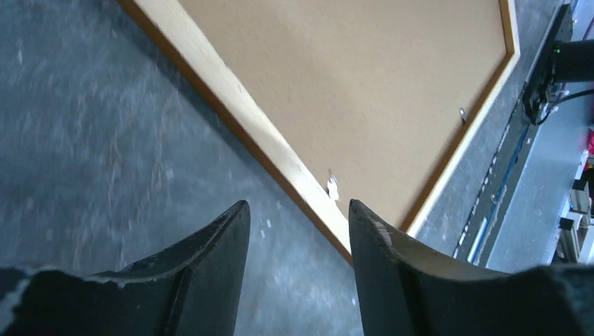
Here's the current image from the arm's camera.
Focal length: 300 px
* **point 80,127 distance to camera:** 12.8 centimeters.
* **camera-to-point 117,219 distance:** 14.3 centimeters.
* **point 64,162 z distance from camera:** 12.7 centimeters.
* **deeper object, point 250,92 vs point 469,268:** Point 250,92.
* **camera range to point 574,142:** 70.5 centimeters.
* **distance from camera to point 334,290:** 25.4 centimeters.
